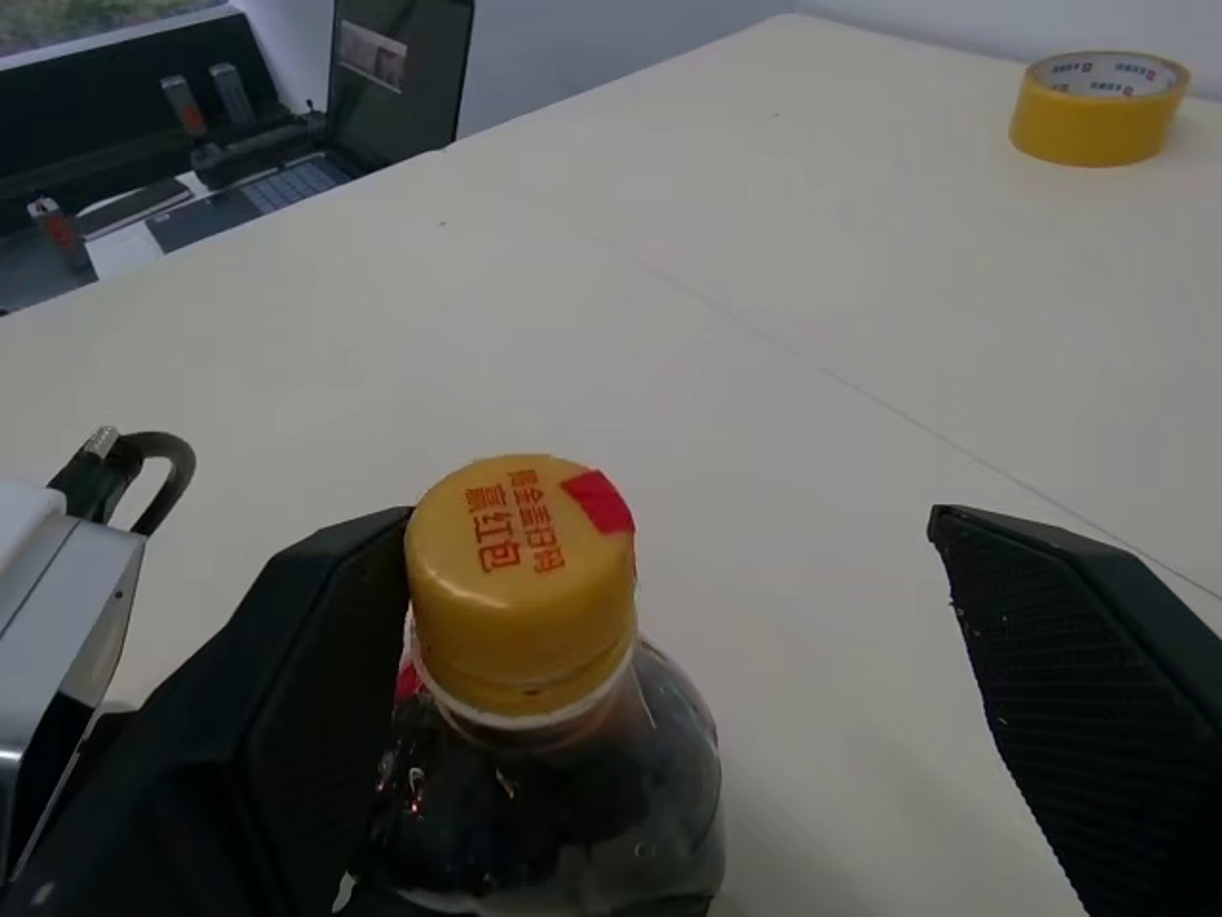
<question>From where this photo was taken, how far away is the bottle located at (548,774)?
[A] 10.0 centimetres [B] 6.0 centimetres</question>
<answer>[A]</answer>
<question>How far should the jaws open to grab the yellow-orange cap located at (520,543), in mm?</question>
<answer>26 millimetres</answer>
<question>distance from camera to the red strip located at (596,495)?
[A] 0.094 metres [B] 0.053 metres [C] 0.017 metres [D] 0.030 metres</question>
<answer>[A]</answer>
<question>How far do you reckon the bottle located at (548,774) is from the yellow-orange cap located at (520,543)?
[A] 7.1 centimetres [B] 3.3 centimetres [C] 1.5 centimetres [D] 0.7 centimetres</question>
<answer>[B]</answer>
